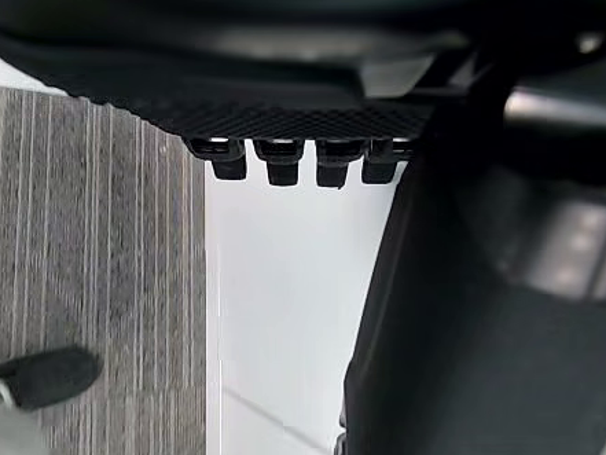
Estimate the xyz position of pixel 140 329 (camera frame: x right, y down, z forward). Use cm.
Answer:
(-24.5, 15.4, 61.7)

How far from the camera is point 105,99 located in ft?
0.216

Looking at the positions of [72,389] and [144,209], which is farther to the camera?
[144,209]

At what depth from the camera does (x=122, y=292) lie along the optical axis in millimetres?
615

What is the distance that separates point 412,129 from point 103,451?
676 millimetres

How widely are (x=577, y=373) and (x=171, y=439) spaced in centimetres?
68.5

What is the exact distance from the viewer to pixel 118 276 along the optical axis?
615 mm

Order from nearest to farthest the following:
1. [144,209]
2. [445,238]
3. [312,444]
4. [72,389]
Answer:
[445,238], [312,444], [72,389], [144,209]

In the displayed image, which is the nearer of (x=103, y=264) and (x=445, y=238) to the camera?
(x=445, y=238)

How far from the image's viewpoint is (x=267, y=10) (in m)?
0.047

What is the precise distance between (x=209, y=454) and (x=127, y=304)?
0.259m

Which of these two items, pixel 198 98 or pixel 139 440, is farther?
pixel 139 440

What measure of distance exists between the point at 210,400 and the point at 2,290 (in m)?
0.324

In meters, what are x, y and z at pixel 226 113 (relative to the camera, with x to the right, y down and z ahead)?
(-0.013, -0.019, 0.069)

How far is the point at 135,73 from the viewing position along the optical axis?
0.057 metres

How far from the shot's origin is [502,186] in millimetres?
42

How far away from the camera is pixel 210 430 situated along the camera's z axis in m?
0.604

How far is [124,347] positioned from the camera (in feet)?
1.980

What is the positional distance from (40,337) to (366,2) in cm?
65.5

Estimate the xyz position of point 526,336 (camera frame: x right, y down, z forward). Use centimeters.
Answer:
(2.4, 1.2, 4.4)

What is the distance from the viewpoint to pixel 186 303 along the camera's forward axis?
652mm

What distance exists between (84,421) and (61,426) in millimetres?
29

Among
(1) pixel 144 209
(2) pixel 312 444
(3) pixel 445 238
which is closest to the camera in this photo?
(3) pixel 445 238
